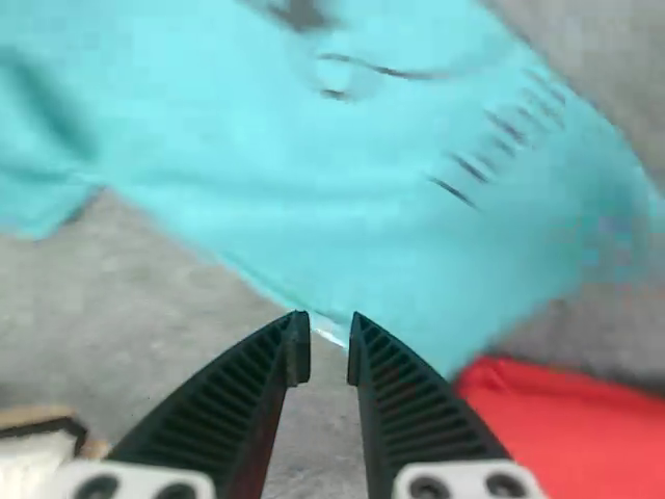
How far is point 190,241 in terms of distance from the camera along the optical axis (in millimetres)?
216

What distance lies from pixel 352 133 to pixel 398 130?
20 millimetres

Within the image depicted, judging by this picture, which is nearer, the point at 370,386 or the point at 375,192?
the point at 370,386

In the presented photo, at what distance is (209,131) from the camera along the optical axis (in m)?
0.198

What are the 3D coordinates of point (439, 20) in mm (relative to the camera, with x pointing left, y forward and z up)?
(-38, 185, 90)

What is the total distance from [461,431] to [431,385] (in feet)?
0.047

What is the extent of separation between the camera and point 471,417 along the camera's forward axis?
0.292 ft

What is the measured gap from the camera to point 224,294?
0.227 meters

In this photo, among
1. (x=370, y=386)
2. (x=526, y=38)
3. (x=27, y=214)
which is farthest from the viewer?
(x=27, y=214)

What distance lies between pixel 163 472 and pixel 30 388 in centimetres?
22.3

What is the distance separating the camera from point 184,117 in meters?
0.195

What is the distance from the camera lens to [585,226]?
219 mm

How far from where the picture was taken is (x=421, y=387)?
99mm

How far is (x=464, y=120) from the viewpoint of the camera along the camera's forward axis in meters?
0.199

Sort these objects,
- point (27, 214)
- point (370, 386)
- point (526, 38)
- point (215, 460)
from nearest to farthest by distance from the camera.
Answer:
point (215, 460) → point (370, 386) → point (526, 38) → point (27, 214)

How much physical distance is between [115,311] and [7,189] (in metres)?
0.071

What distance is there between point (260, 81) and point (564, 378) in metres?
0.203

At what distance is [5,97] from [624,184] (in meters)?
0.267

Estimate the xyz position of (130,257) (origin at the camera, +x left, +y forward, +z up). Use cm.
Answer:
(9.9, 21.8, -0.3)

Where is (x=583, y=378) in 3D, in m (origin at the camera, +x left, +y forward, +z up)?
(-0.124, 0.244, -0.067)

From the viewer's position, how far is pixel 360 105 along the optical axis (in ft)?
0.642

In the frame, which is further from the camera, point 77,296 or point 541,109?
point 77,296

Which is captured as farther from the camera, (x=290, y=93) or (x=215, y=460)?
(x=290, y=93)
